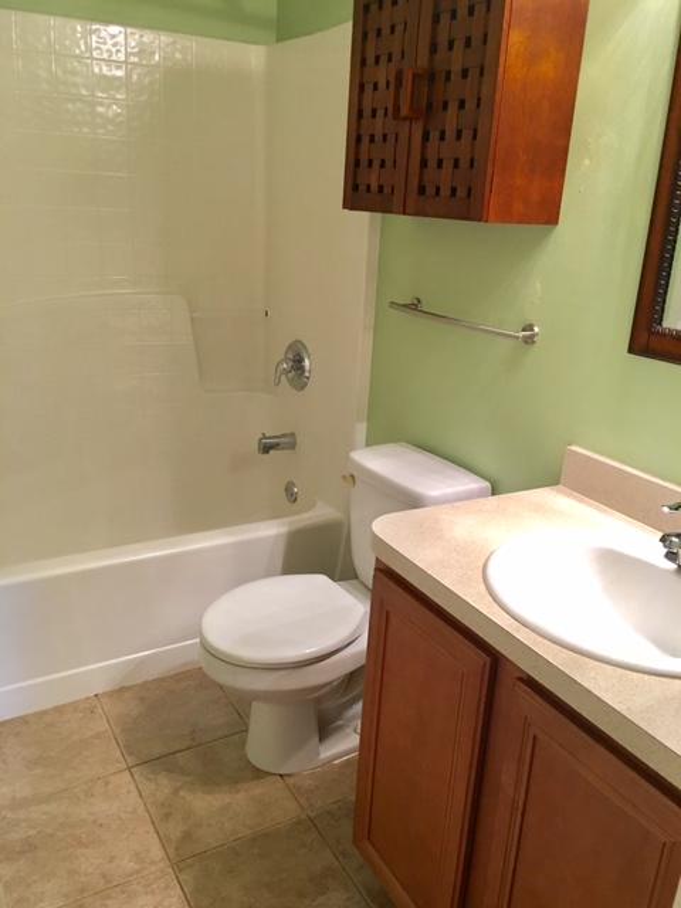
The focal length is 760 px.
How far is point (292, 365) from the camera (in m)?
2.641
